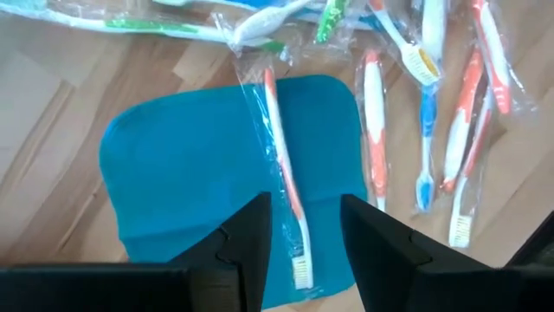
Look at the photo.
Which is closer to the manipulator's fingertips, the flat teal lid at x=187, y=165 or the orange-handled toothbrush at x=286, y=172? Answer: the orange-handled toothbrush
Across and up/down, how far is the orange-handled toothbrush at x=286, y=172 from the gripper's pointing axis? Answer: left 0.4 cm / down 2.9 cm
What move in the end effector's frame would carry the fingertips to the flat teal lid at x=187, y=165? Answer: left 8.0 cm / down 2.2 cm / forward 10.2 cm
